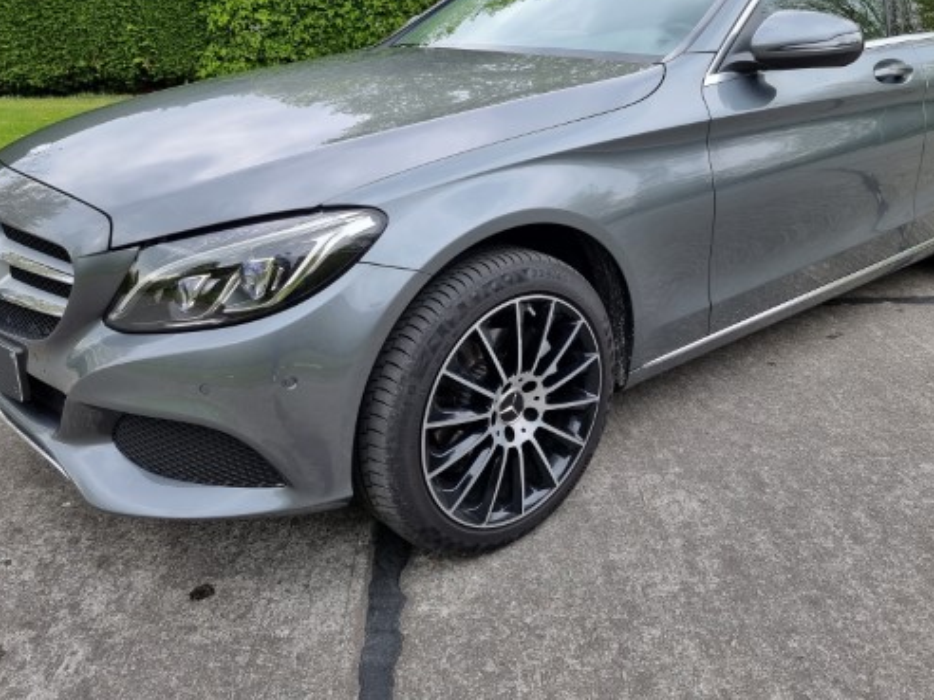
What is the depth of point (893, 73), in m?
2.534
